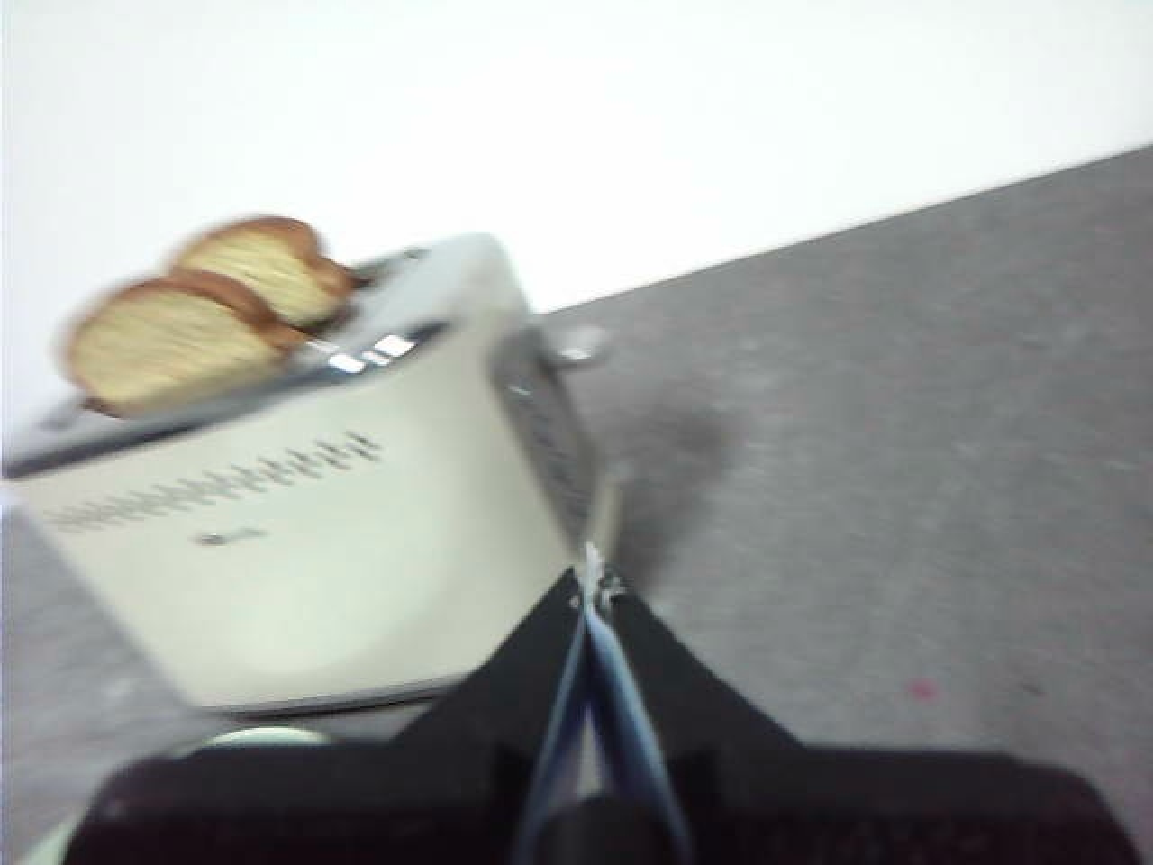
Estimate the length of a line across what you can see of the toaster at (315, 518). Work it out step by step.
True span ~ 24.6 cm
Edge pixels: (111, 614), (569, 399)
Span in the image = sqrt((569 - 111)**2 + (614 - 399)**2) = 506 px
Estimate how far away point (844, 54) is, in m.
0.663
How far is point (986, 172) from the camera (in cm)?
69.4
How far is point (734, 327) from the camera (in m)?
0.658
